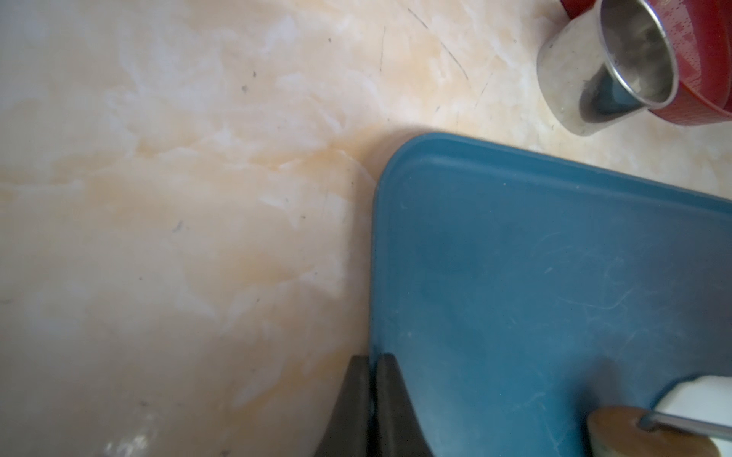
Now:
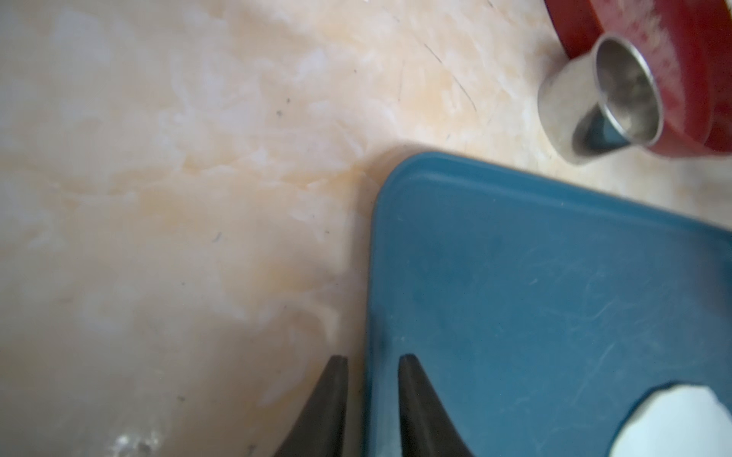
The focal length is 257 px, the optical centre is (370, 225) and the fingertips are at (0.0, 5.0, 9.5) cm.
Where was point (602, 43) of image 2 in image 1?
out of view
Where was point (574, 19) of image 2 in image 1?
out of view
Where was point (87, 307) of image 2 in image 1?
[31, 308]
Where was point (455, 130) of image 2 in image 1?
[444, 101]
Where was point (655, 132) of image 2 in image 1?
[669, 93]
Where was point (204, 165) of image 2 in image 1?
[160, 148]
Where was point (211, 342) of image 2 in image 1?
[175, 341]
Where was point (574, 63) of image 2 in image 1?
[576, 21]
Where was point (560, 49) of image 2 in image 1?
[560, 9]
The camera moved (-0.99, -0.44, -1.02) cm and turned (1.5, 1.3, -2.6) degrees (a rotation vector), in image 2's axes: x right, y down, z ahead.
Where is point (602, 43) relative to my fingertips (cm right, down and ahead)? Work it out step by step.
Match in image 1: out of view, so can't triangulate
Depth ≈ 16.2 cm
Right of the camera ≈ 14.7 cm
Down from the camera ≈ -10.9 cm
From the fingertips = (right, down, depth) - fingertips = (14.7, -10.9, 16.2) - (0.0, 5.0, 9.5) = (14.7, -15.9, 6.7) cm
Between the fingers? no
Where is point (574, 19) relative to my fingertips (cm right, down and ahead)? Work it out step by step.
Match in image 1: out of view, so can't triangulate
Depth ≈ 19.0 cm
Right of the camera ≈ 15.2 cm
Down from the camera ≈ -14.4 cm
From the fingertips = (right, down, depth) - fingertips = (15.2, -14.4, 19.0) - (0.0, 5.0, 9.5) = (15.2, -19.4, 9.5) cm
Between the fingers? no
